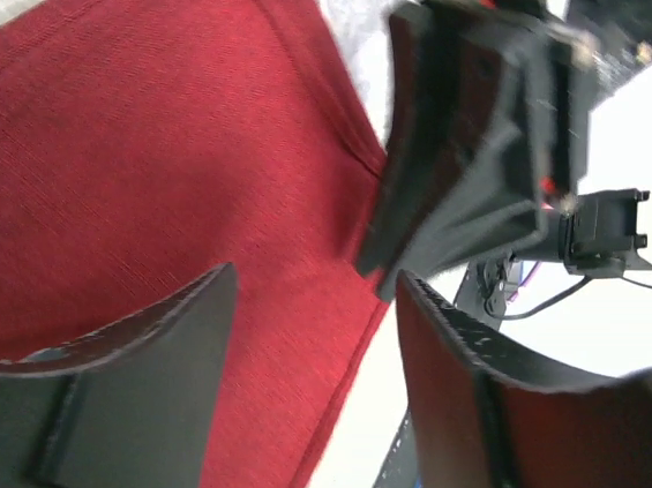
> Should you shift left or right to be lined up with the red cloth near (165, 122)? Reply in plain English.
The answer is left.
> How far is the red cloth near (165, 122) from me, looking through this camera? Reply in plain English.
17.6 cm or so.
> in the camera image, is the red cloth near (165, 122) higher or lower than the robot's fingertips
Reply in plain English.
In the camera image, the red cloth near (165, 122) appears higher than the robot's fingertips.
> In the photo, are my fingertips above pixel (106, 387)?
Yes.
